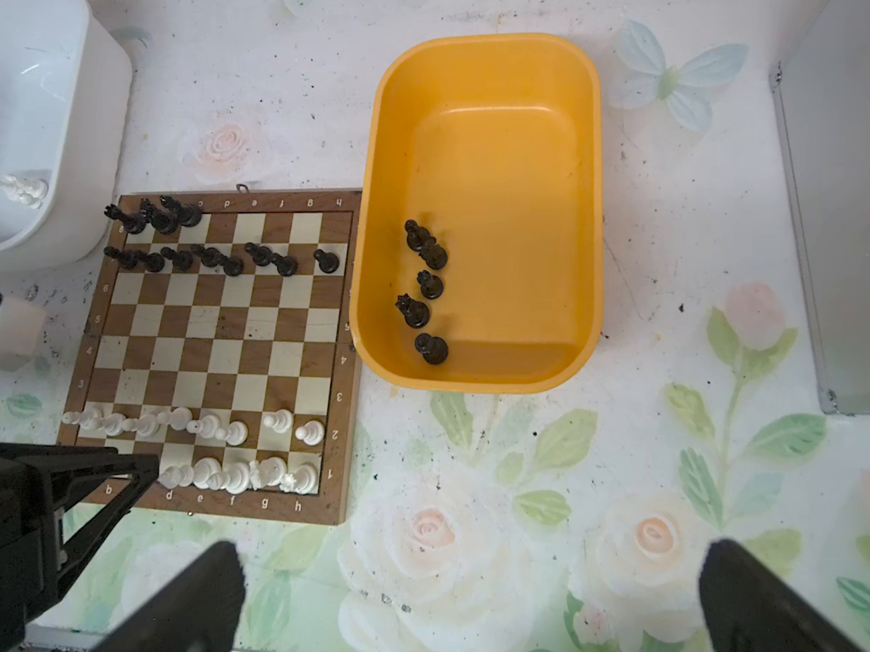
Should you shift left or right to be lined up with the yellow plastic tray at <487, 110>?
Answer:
Should be right.
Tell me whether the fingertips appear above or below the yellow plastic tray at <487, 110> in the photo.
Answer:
The fingertips appear below the yellow plastic tray at <487, 110> in the photo.
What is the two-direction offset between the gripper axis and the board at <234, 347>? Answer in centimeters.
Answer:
You'd move 18.3 centimeters left and 11.3 centimeters down.
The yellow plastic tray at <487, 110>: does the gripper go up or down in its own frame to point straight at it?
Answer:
It's up in the gripper's frame.
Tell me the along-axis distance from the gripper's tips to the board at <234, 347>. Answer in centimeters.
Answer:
Estimated 25.5 centimeters.
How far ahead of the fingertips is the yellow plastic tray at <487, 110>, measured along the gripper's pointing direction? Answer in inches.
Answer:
I'd say 14.4 inches.
